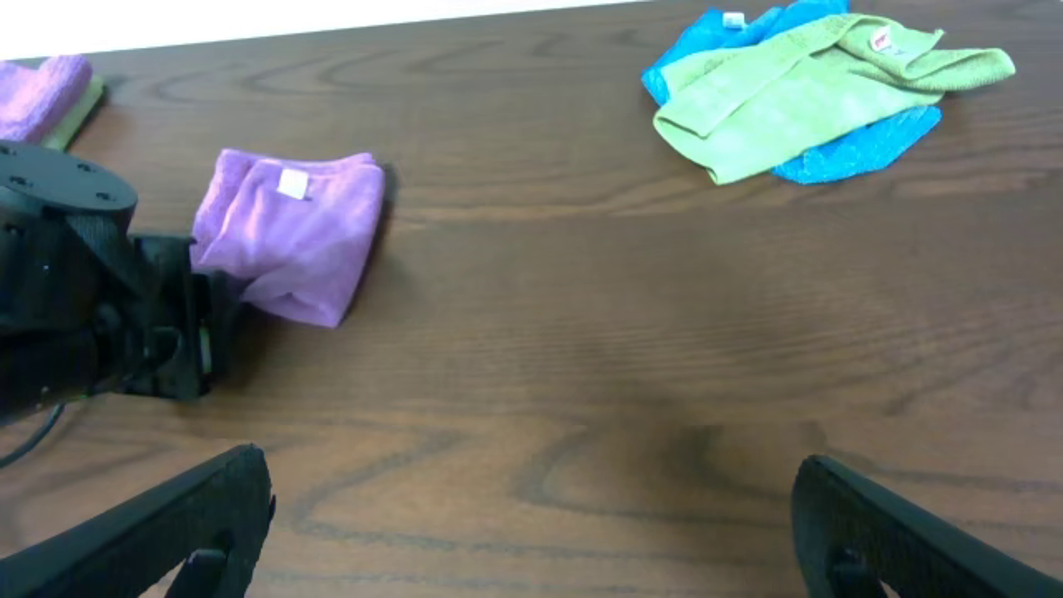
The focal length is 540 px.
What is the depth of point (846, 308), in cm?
36.4
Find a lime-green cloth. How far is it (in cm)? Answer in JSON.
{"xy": [776, 97], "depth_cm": 46.5}
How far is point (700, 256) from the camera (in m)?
0.400
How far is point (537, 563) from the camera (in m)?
0.288
